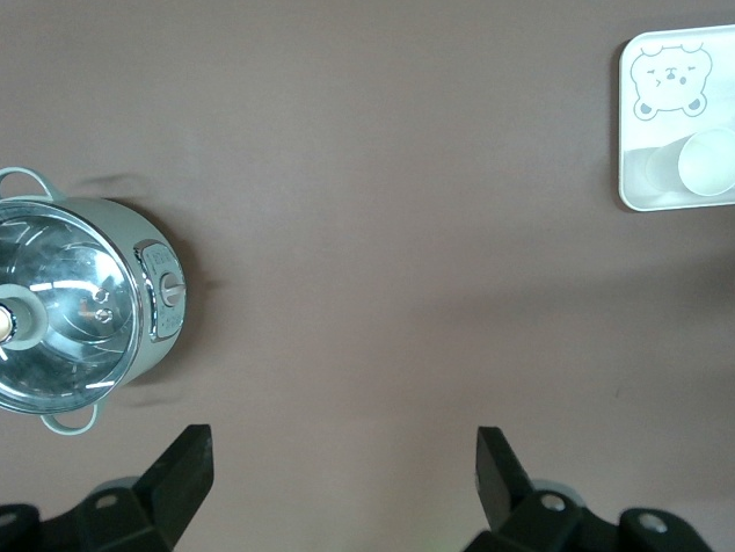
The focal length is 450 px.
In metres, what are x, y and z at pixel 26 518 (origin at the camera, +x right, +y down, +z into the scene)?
(-0.075, 0.053, 0.098)

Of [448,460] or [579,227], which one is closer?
[579,227]

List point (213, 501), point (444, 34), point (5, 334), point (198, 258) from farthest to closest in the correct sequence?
point (213, 501) > point (198, 258) > point (444, 34) > point (5, 334)

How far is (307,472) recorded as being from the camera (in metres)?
0.66

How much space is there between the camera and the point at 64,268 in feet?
1.84

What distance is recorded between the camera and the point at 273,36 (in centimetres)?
57.5

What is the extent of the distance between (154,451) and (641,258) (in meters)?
0.75

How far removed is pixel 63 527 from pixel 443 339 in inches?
21.88

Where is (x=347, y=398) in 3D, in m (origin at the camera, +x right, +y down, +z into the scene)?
(-0.029, 0.176, 0.645)

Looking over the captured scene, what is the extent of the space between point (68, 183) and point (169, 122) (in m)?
0.16

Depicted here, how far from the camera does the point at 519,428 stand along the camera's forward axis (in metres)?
0.65

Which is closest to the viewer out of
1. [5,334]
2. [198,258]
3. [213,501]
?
[5,334]

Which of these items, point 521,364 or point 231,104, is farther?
point 521,364

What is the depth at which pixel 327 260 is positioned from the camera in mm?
616

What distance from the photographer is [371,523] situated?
2.213 feet

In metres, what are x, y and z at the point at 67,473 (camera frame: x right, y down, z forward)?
(-0.451, 0.297, 0.671)

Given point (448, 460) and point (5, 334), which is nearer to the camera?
point (5, 334)

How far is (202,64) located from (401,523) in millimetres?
707

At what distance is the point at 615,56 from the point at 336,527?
76.4 cm

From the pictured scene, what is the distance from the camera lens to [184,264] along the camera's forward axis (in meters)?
0.62

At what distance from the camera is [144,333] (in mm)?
507

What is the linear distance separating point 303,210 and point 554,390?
436 mm

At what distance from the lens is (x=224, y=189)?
0.60 meters
